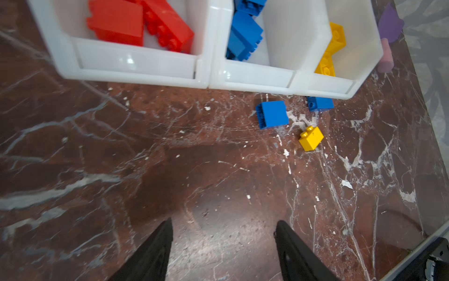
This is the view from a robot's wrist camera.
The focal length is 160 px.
Input: Could you tell me how far to the left or right the small yellow lego near 312,137 is from the fingers?
Output: About 13.3 centimetres to the right, I think.
Input: Should the end effector go left or right so it's aligned with the yellow brick near 337,44?
Output: Right, I think.
Input: how far to the blue brick near 251,10 from the fingertips
Output: About 22.5 centimetres straight-line.
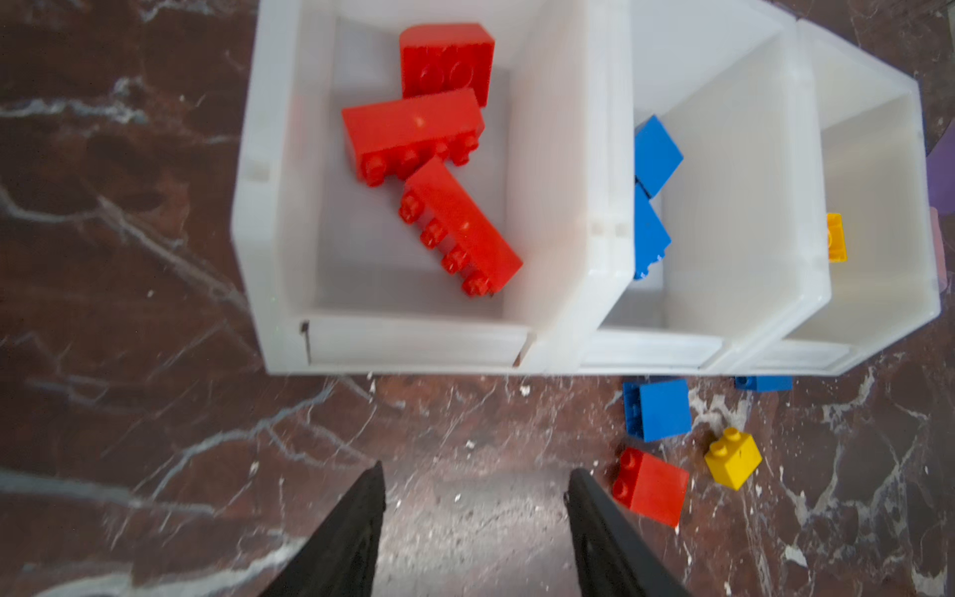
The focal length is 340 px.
Input: Could you tell me how far to the left or right the blue brick near 771,384 is from the fingers?
Output: About 21.5 centimetres to the right, I think.
Input: Should the end effector go left or right so it's aligned with the long red studded plastic brick near 439,206?
Output: Left, I think.
Input: how far to the blue lego near 654,403 from the fingertips
Output: About 15.9 centimetres straight-line.
